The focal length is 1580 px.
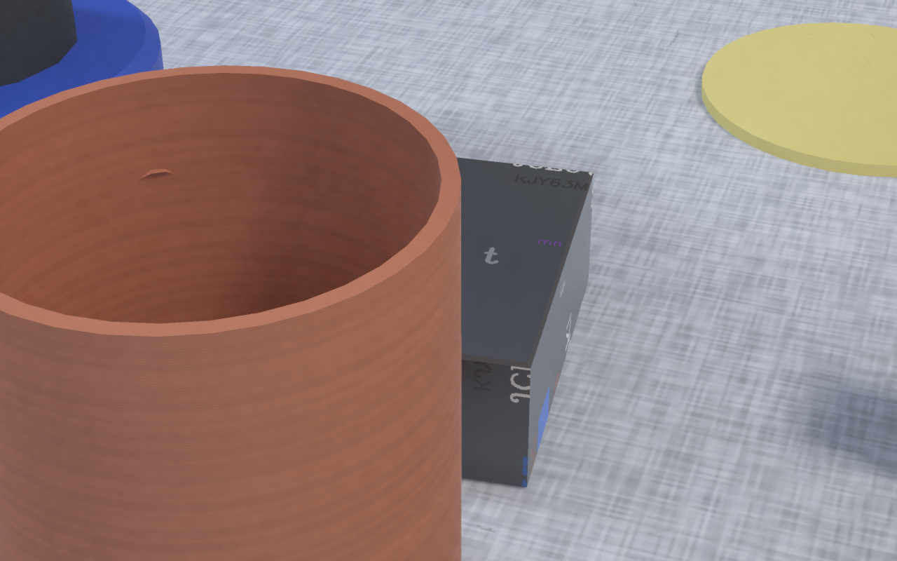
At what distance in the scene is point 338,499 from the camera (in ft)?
0.764

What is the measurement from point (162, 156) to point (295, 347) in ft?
0.259

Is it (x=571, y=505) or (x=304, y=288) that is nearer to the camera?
(x=304, y=288)

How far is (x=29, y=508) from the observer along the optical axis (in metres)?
0.235

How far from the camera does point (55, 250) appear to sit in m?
0.277

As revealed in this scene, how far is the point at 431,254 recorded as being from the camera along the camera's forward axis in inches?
8.98

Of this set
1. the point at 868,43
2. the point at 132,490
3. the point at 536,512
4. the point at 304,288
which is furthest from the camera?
the point at 868,43

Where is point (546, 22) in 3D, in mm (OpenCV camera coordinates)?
(35, -92, 563)

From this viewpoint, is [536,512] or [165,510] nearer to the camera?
[165,510]

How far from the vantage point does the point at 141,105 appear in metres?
0.274

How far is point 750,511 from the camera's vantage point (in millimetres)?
346

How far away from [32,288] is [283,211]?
46 millimetres

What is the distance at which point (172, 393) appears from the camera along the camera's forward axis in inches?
8.41

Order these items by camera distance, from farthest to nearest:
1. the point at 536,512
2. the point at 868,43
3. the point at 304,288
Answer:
1. the point at 868,43
2. the point at 536,512
3. the point at 304,288

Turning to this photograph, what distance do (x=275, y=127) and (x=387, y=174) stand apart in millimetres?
24

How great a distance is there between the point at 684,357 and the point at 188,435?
7.87 inches

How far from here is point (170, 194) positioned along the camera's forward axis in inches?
11.23

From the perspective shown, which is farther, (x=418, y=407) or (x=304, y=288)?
(x=304, y=288)

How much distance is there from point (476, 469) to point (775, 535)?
6.7cm

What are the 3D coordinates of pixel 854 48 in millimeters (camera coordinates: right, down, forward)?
(137, -78, 534)

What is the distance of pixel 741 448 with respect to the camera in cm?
36.4

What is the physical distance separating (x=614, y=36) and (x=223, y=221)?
0.290 m

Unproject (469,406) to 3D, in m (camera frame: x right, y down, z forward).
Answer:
(0.004, 0.027, 0.343)
